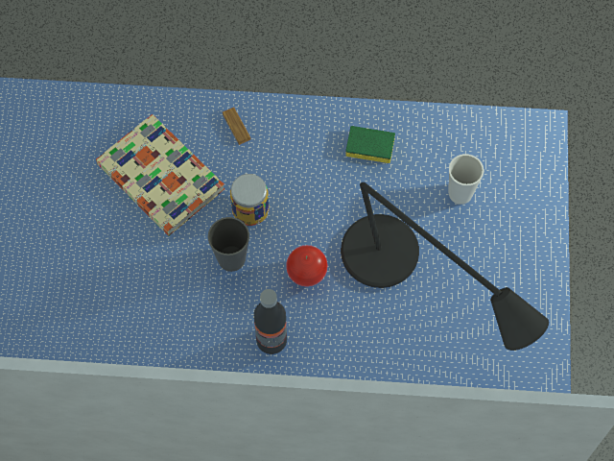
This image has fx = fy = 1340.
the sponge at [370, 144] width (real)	0.07 m.
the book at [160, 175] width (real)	0.16 m.
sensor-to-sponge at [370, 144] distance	2.74 m.
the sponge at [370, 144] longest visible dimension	0.09 m.
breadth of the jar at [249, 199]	0.07 m.
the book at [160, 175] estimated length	0.22 m.
